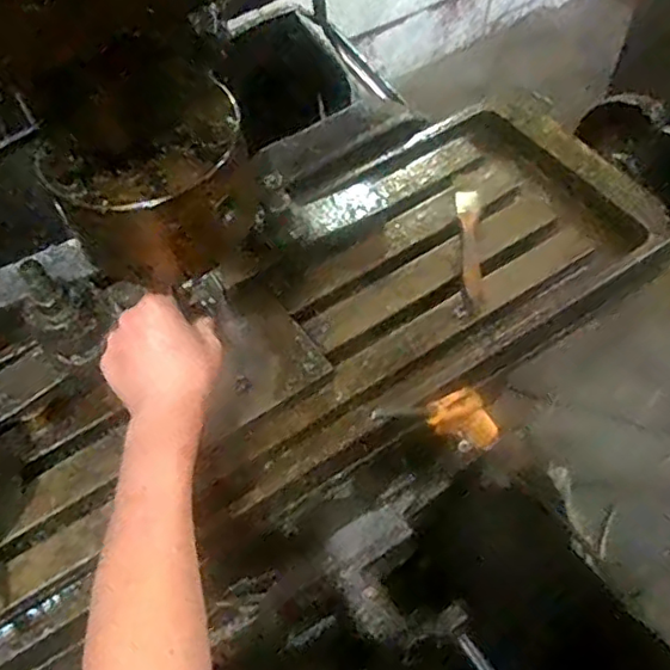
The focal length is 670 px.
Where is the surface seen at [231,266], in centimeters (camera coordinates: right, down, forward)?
(-8.4, -5.4, 53.9)

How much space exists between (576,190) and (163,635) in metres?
0.529

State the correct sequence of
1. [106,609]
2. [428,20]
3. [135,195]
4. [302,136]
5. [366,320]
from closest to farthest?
[106,609] → [135,195] → [366,320] → [302,136] → [428,20]

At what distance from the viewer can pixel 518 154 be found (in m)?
0.693

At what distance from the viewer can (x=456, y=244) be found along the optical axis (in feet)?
1.979

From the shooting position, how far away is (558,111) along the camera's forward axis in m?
2.169

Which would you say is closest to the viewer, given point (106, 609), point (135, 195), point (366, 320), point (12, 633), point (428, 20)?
point (106, 609)

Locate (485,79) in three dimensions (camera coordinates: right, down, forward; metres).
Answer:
(0.493, -0.842, 2.257)

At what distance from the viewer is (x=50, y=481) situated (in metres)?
0.493

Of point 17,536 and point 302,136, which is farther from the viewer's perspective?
point 302,136

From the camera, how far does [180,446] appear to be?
0.414 m

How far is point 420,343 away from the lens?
55.8cm

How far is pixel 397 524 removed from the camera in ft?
2.116

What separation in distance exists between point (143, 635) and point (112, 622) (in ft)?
0.056

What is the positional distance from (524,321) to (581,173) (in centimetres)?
17.8

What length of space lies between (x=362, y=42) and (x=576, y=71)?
79.6 centimetres

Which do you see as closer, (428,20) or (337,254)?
(337,254)

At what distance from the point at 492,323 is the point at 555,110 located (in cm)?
183.4

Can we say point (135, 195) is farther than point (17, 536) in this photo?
No

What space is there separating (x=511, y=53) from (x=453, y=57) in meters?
0.232

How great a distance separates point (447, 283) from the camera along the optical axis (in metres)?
0.586

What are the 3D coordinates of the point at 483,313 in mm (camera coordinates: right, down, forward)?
(123, -17, 568)

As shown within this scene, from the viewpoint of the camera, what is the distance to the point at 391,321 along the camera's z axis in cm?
56.9
